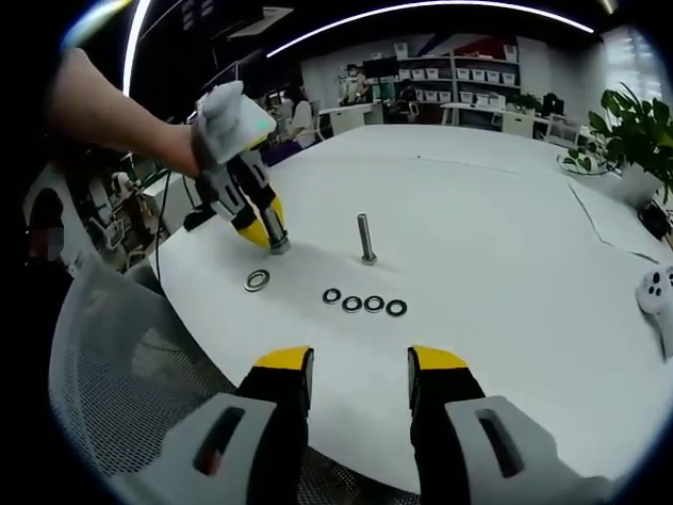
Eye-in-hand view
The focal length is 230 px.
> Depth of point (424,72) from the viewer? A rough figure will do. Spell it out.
twelve feet
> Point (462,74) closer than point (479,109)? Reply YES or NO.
NO
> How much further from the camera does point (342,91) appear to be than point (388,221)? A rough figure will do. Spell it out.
twelve feet
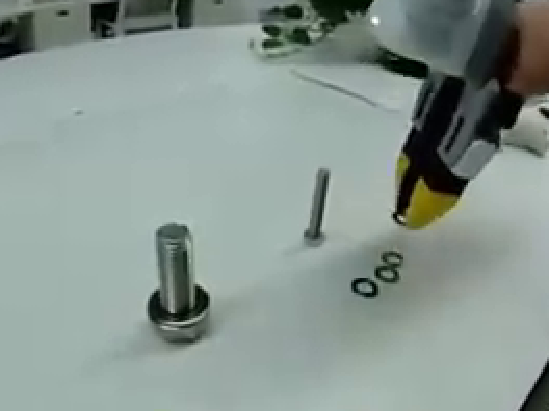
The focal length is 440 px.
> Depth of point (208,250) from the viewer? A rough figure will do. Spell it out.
one foot
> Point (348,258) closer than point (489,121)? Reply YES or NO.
NO
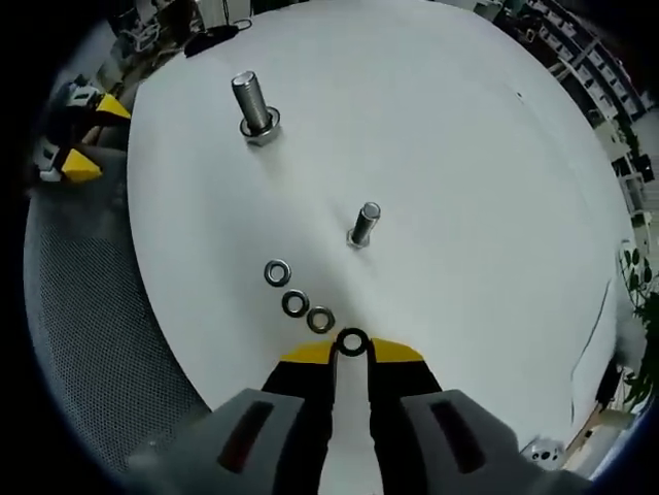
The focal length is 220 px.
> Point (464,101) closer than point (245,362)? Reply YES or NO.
NO
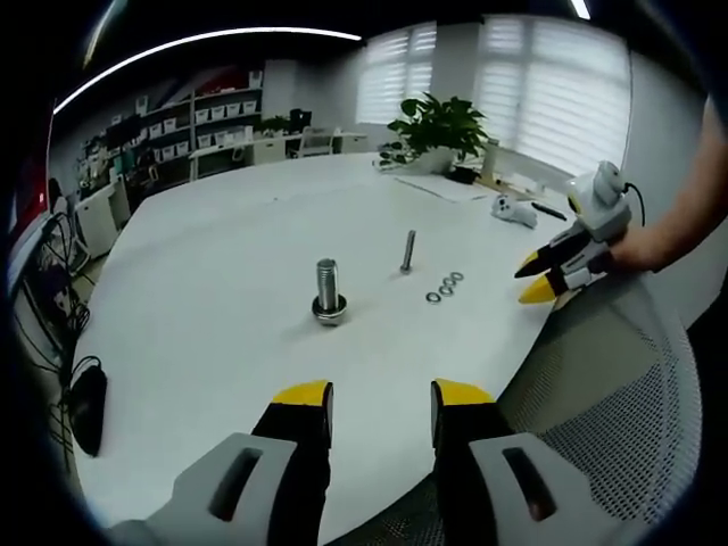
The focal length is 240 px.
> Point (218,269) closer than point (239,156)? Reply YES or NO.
YES
